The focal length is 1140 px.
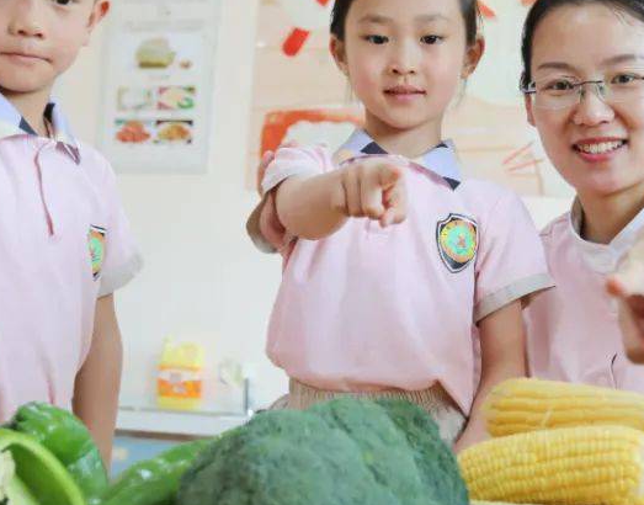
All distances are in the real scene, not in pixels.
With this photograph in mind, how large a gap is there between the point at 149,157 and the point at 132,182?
0.12 m

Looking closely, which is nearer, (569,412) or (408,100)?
(569,412)

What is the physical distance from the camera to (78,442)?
936 millimetres

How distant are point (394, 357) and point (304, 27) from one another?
2.73 m

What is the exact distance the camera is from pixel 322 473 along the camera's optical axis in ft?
2.47

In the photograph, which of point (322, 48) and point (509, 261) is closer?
point (509, 261)

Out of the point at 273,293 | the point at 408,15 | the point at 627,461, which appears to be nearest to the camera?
the point at 627,461

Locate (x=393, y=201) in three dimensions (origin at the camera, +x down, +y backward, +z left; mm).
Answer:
(-53, -1185, -74)

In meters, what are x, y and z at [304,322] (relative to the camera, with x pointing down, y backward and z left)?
(0.10, -1.65, 0.03)

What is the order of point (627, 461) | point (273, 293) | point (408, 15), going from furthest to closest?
point (273, 293) → point (408, 15) → point (627, 461)

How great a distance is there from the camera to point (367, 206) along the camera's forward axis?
1174 mm

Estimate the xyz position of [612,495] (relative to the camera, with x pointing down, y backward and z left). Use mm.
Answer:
(206, -965, -246)

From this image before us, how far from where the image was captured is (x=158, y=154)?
4.24 meters

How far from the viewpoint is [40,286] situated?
157 cm

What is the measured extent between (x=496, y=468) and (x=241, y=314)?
9.94 feet

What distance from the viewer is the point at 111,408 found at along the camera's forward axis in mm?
1822

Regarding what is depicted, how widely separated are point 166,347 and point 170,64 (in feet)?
3.51

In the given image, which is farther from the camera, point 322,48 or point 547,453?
point 322,48

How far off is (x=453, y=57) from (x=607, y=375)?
1.63ft

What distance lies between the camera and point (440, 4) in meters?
1.63

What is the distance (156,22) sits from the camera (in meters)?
4.31

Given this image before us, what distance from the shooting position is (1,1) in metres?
1.52

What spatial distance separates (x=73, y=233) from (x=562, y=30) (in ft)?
2.43
